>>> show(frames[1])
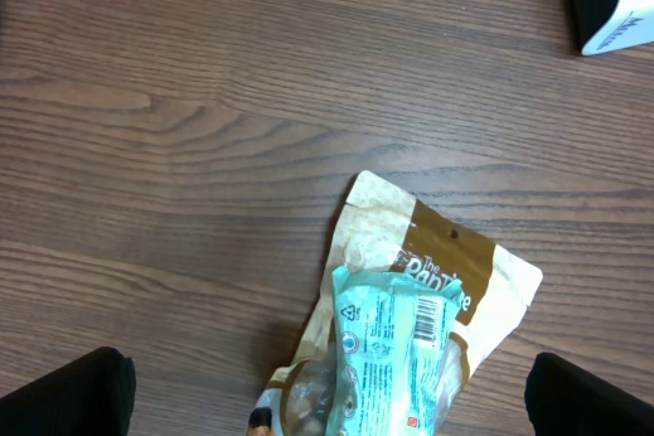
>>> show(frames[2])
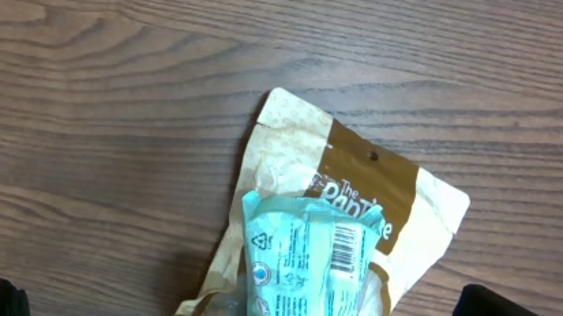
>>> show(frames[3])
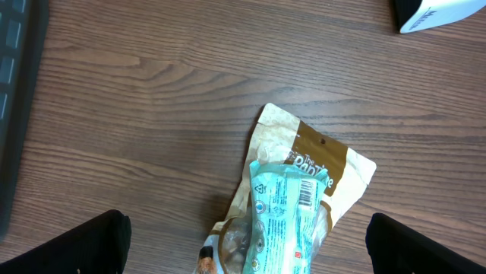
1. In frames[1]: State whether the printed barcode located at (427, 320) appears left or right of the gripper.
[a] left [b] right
[b]
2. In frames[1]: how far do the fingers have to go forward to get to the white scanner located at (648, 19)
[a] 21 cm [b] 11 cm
[a]
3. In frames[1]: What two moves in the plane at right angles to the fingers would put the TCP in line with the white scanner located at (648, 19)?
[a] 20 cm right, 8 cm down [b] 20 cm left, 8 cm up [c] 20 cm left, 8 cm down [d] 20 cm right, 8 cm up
[d]
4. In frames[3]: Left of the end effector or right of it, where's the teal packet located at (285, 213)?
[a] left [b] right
[b]
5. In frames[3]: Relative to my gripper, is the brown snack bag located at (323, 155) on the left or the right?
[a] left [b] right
[b]
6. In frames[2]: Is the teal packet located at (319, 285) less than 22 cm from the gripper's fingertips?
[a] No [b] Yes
[b]
